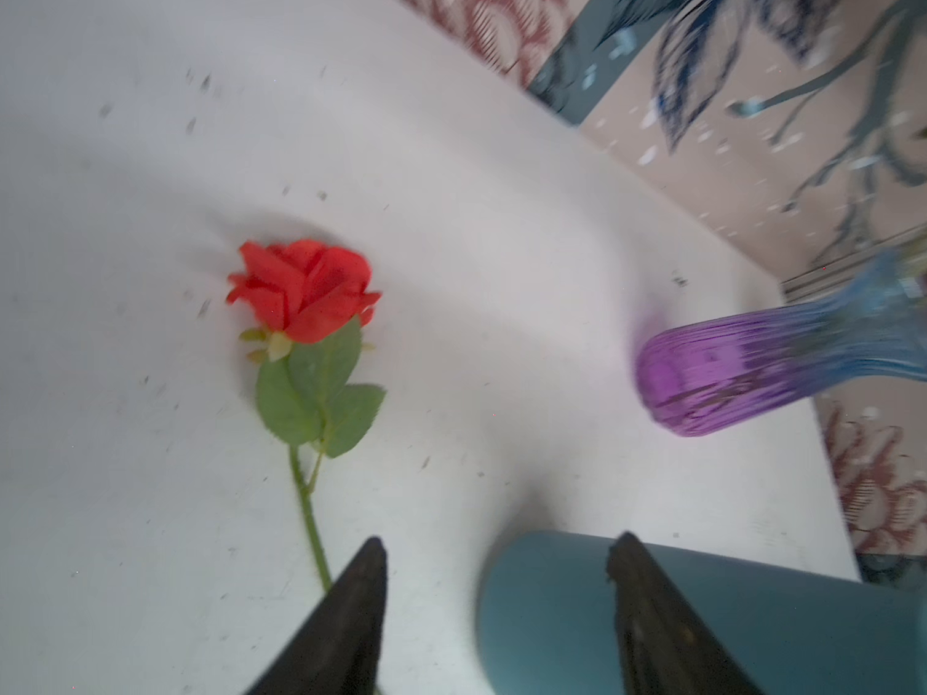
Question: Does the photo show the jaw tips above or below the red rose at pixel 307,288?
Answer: below

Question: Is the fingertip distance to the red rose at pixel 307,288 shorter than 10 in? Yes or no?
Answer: yes

